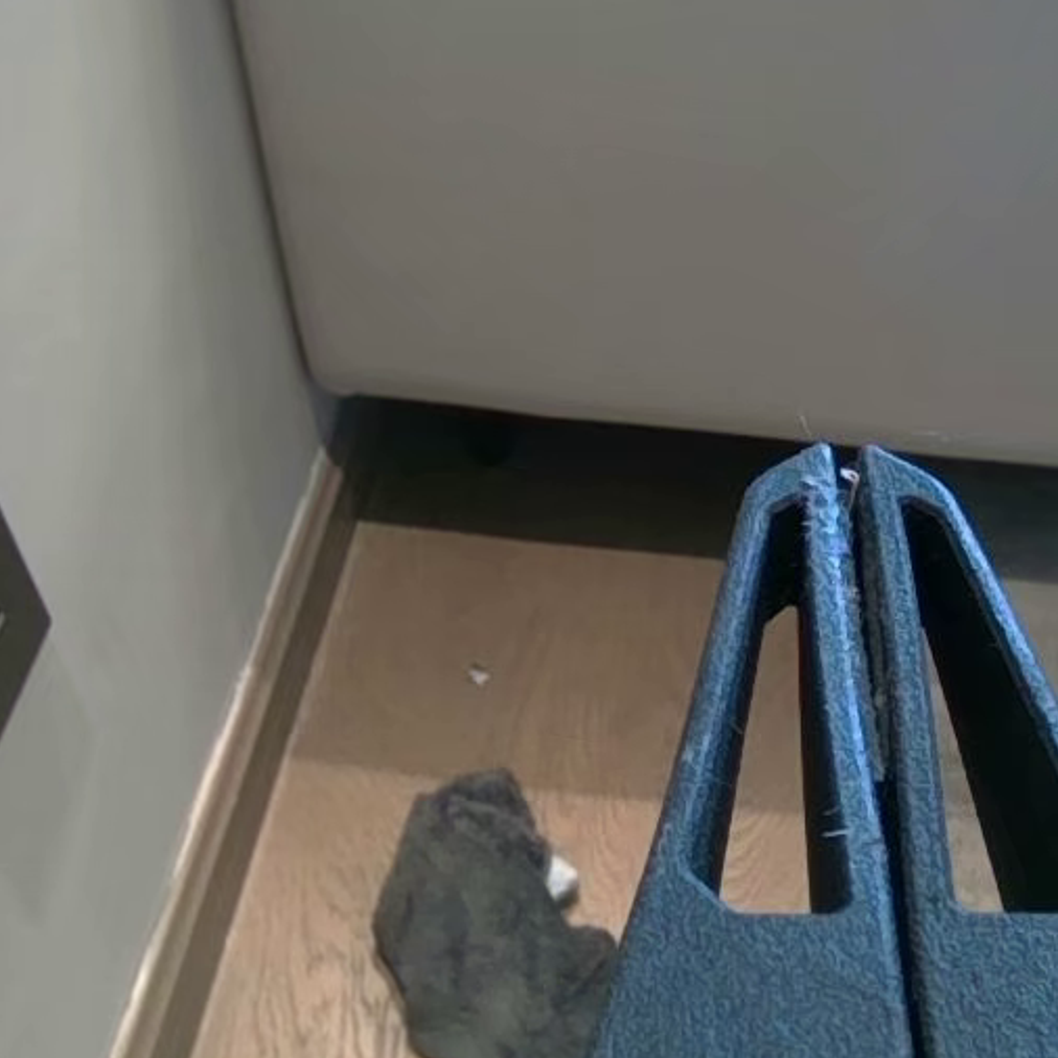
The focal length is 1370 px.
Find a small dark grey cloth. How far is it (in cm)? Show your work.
Location: (500, 971)
Opposite edges: (405, 1003), (559, 908)
Apparent span = sqrt((559 - 405)^2 + (1003 - 908)^2) = 181 px
Actual span: about 9.8 cm
Distance = focal length * actual span / apparent span = 1370 * 9.8 / 181 = 74.2 cm
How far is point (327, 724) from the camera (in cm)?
89.2
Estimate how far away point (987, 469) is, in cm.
108.7
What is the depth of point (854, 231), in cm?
76.5
